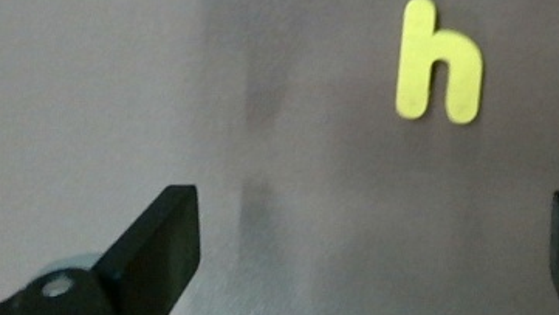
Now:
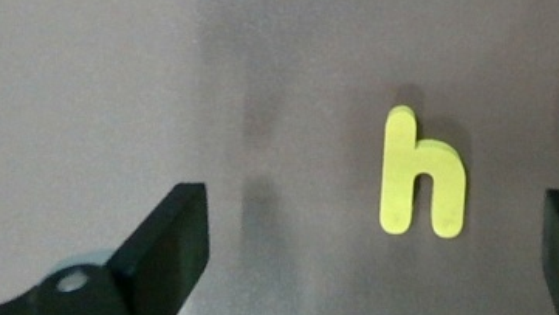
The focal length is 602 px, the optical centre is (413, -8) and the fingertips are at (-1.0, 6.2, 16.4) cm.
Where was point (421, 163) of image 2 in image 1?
[439, 49]
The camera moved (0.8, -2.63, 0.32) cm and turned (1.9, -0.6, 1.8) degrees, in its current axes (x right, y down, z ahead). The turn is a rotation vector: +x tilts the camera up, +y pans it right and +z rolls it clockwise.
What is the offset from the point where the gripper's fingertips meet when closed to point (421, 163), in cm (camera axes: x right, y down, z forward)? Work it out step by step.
Match in image 1: (439, 49)
Lens distortion: small
Corrected for the turn = (439, 49) rotated by (-1.9, 0.6, -1.8) degrees = (448, 68)
Shift in y = 68 - 163 = -95 px
Pixels from centre = 68 - (-8) = 76 px
Depth = (focal length * move down - pixels from centre * move ahead) / shift = (602 * (-2.63) - 76 * 0.32) / (-95) = (-1583.26 - 24.32) / (-95) = -1607.58 / (-95) = 16.9 cm
Right of the camera = (x - centre x) * depth / focal length = (421 - 413) * 16.9 / 602 = 0.2 cm
Down from the camera = (y - centre y) * depth / focal length = (163 - (-8)) * 16.9 / 602 = 4.8 cm
Offset = (right, down, depth) - fingertips = (0.2, 4.8, 16.9) - (-1.0, 6.2, 16.4) = (1.2, -1.4, 0.5) cm
If I closed now, would that point be between the fingertips? maybe
